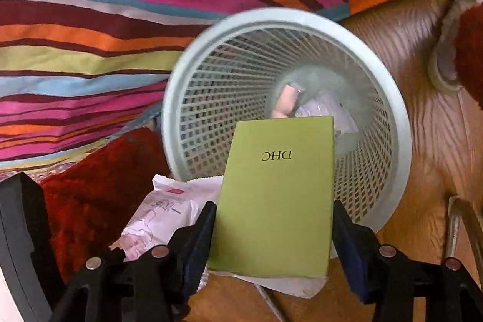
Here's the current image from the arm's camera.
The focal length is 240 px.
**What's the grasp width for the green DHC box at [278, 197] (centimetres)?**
5.7 cm

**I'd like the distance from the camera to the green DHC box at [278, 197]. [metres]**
0.112 m

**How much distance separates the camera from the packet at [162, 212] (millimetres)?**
139 mm

